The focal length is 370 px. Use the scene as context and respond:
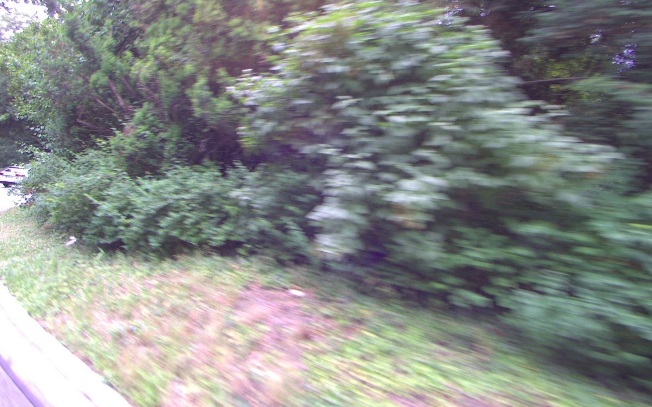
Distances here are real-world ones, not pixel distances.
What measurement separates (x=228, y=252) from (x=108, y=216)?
1.57 metres

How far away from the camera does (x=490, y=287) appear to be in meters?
3.51

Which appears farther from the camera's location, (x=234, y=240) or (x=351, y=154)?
(x=234, y=240)

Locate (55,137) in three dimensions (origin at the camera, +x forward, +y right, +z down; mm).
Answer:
(6844, -5028, -1177)

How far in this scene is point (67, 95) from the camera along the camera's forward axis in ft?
21.2

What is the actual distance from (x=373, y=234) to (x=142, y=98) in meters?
4.32

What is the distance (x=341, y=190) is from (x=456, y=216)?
1.04m

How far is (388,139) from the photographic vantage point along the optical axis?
8.87ft

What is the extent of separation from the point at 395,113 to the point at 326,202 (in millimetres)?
1098

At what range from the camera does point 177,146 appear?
4931mm

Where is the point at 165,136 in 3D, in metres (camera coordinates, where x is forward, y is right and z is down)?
(4.87, -2.11, -0.85)

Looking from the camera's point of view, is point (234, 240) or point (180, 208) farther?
point (180, 208)

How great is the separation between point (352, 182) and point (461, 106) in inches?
34.7

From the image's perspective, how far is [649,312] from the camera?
2.07 m

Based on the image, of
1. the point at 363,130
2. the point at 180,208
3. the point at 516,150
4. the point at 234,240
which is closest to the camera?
the point at 516,150

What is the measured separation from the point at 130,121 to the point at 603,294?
5.69 metres

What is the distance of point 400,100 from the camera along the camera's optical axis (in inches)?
107

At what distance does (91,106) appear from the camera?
18.4ft

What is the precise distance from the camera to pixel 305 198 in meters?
3.48

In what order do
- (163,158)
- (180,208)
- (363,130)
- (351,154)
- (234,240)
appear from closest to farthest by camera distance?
(363,130)
(351,154)
(234,240)
(180,208)
(163,158)

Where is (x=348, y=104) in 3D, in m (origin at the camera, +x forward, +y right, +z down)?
(2.73, 0.16, -0.70)

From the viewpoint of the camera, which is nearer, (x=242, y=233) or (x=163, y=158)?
(x=242, y=233)

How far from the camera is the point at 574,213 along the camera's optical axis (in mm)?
2534
